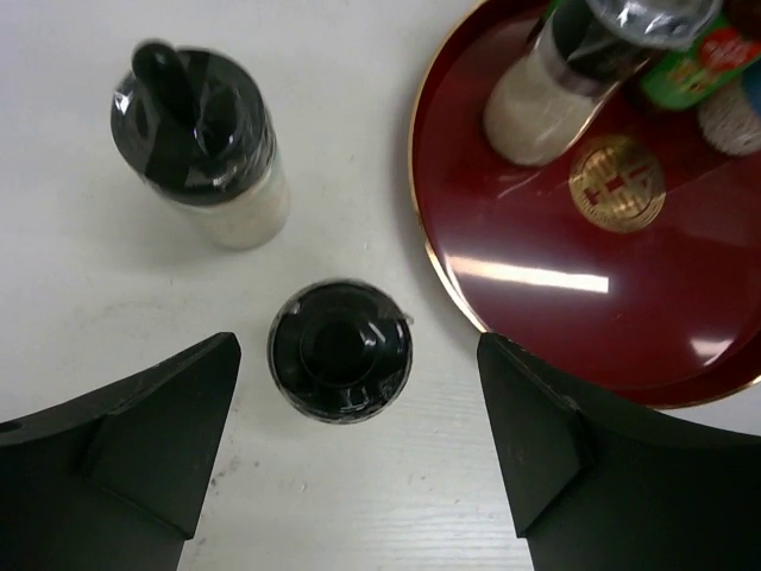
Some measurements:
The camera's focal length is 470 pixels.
[request] Would the tool's pointing direction hit within 1 in of the shaker at x=192, y=121? Format: JSON
[reply] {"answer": false}
[request] In gripper-forward terms, how far away is the gold emblem from the tips? Measure in inches. Format: JSON
[reply] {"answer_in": 7.0}
[request] How far are the gripper fingertips from the red tray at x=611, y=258? Measure in inches. Format: JSON
[reply] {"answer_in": 9.3}
[request] Operator question: is the gold emblem on the right of the gripper? Format: JSON
[reply] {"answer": true}
